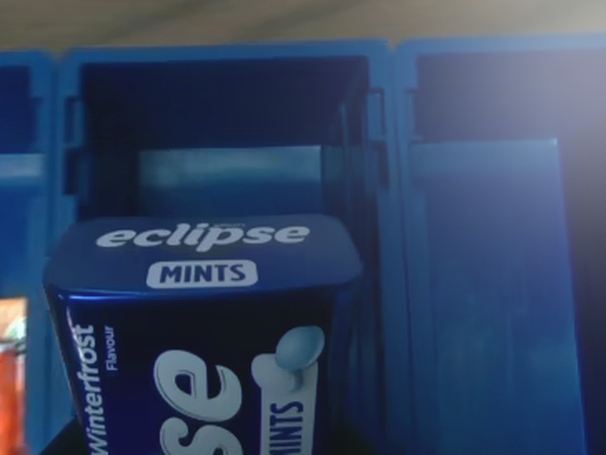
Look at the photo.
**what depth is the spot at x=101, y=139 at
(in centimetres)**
Approximately 18.2 cm.

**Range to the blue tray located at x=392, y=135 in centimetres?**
Estimated at 16.5 cm.

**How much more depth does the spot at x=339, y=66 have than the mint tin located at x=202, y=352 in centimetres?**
The spot at x=339, y=66 is farther by 11.5 cm.

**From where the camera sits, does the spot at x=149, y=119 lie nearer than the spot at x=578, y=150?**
Yes.

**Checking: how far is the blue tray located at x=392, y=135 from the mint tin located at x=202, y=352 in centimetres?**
Just about 11.9 cm.

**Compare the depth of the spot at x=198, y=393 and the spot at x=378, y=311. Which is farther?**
The spot at x=378, y=311 is the farther one.

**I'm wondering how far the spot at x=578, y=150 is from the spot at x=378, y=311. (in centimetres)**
Straight line: 13.2 cm.

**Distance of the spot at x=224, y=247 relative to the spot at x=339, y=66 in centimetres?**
Around 12.3 cm.

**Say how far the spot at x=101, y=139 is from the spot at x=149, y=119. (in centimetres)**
Approximately 2.6 cm.

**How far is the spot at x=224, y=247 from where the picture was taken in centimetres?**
Roughly 6.6 cm.

